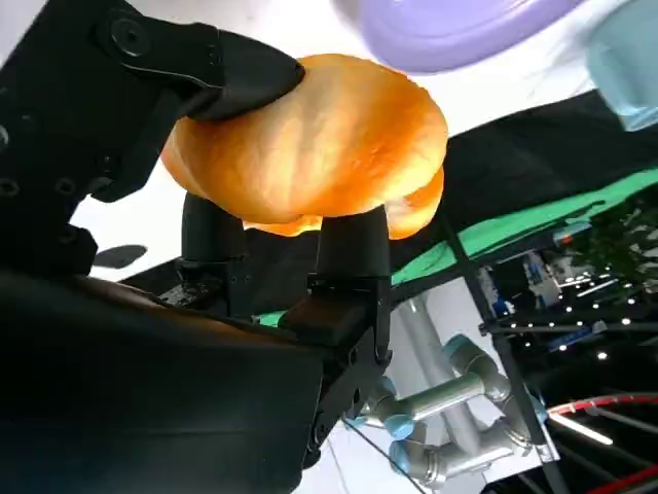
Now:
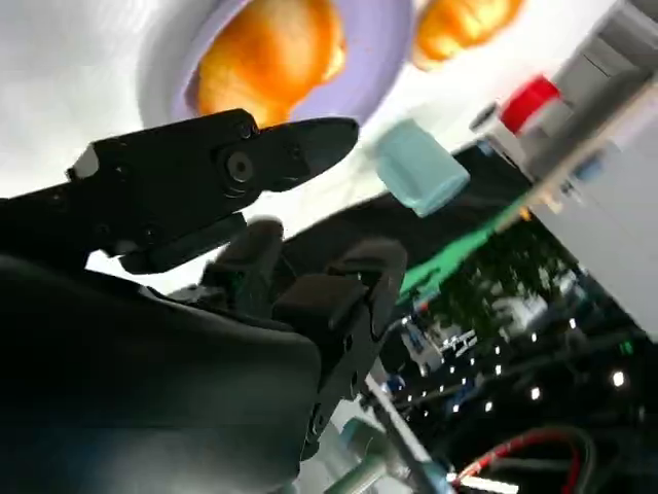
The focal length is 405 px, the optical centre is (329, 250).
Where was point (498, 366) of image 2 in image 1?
[626, 319]
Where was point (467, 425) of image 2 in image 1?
[571, 367]
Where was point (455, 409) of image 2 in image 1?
[563, 348]
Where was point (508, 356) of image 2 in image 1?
[643, 311]
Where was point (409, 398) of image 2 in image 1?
[513, 326]
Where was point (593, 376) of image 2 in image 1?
out of view
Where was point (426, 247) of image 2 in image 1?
[597, 172]
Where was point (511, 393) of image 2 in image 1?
[635, 349]
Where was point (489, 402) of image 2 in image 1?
[604, 352]
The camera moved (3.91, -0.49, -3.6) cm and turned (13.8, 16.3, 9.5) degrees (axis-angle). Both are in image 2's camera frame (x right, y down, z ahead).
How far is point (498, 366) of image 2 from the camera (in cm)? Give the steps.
Same point in image 1: (626, 319)
Lens distortion: small
Corrected for the turn = (626, 319) rotated by (-13.8, -16.3, -9.5) degrees = (500, 369)
Parallax in y = 369 - 366 = 3 px, too small to triangulate
Estimated depth: about 438.4 cm
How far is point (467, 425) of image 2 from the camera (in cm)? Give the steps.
Same point in image 1: (571, 367)
Lens distortion: small
Corrected for the turn = (571, 367) rotated by (-13.8, -16.3, -9.5) degrees = (470, 427)
Parallax in x = 470 - 467 = 3 px, too small to triangulate
Estimated depth: about 455.0 cm
